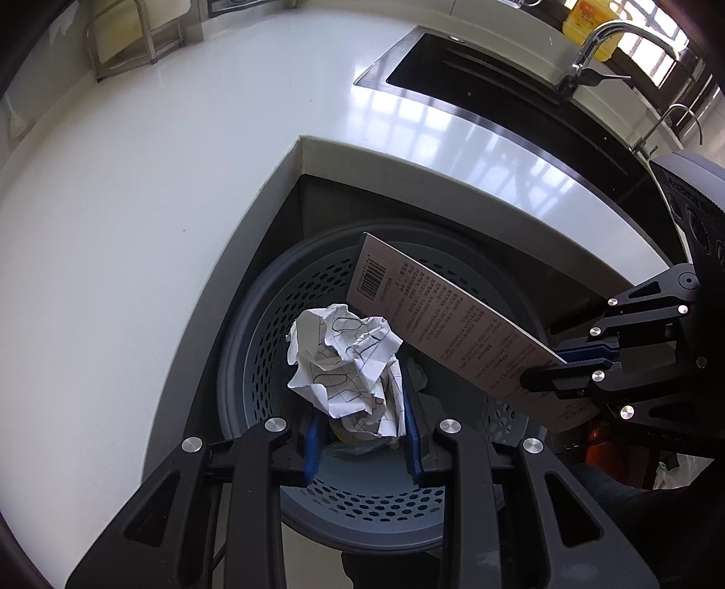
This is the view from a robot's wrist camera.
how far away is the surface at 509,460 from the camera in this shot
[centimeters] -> roughly 6.5 cm
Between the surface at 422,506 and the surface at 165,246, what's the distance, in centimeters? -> roughly 27.3 cm
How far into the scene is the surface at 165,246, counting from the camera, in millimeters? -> roughly 117 mm
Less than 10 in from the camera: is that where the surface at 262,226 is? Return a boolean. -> true
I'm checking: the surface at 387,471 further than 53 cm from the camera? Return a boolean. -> false
